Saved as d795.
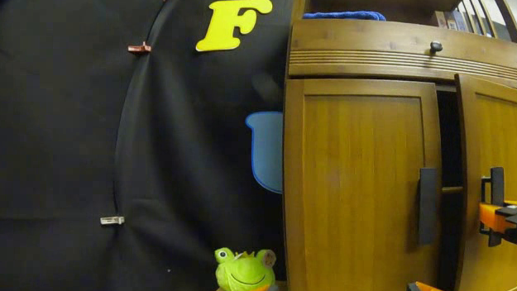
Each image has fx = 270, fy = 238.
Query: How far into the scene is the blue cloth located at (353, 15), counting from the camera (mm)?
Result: 515 mm.
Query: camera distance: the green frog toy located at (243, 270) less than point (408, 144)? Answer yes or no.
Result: No.
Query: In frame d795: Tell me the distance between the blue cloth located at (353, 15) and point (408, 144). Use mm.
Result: 365 mm.
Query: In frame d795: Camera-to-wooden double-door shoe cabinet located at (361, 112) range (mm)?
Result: 431 mm.
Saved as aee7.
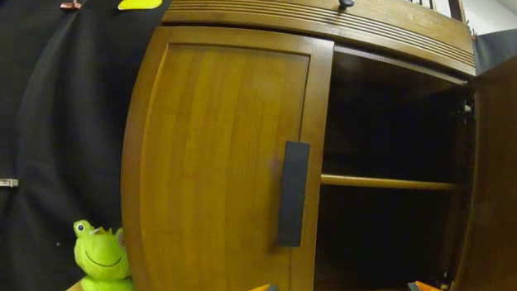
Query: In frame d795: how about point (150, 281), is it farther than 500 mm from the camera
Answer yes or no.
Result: Yes.
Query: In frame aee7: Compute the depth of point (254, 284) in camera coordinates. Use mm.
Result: 345 mm.
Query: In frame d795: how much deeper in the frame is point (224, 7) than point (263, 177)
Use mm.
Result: 167 mm.
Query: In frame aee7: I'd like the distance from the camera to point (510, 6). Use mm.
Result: 1333 mm.
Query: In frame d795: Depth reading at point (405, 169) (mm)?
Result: 400 mm.
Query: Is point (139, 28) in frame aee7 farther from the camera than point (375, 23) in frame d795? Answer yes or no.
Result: Yes.
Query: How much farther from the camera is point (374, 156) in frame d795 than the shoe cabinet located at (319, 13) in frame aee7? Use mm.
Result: 55 mm.
